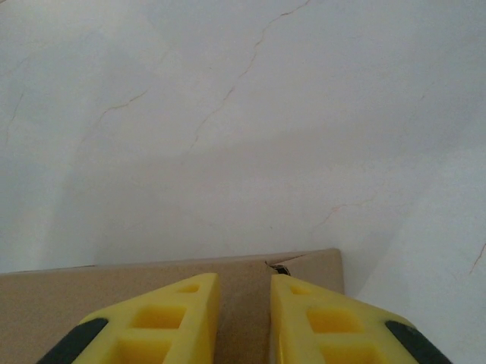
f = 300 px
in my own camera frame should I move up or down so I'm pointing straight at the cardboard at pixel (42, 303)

down

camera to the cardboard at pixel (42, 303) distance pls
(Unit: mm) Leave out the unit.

170

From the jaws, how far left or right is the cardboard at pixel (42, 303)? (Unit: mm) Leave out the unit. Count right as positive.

-116

